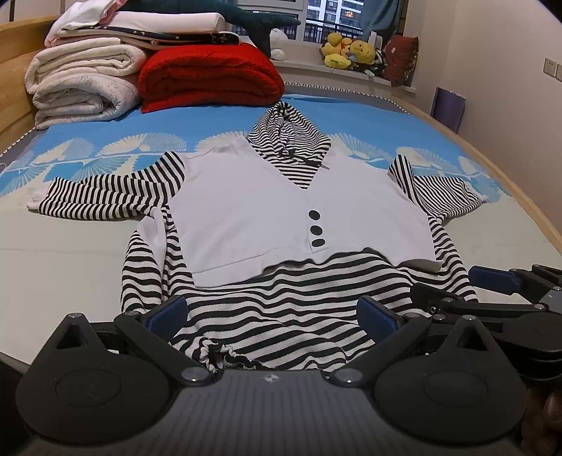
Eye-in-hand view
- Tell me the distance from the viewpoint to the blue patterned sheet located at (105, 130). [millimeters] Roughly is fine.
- 722 mm
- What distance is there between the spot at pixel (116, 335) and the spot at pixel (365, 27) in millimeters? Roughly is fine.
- 2311 mm
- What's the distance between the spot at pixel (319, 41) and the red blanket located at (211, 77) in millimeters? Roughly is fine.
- 1659 mm
